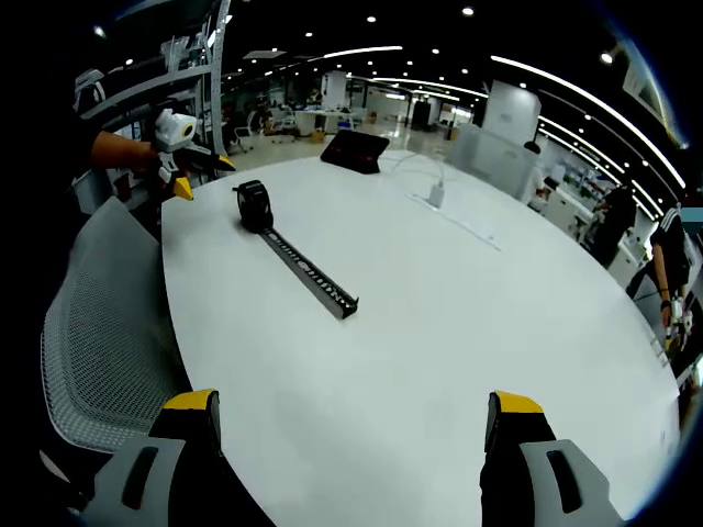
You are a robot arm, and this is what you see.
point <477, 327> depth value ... 0.279 m
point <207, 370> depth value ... 0.201 m
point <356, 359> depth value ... 0.236 m
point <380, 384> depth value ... 0.217 m
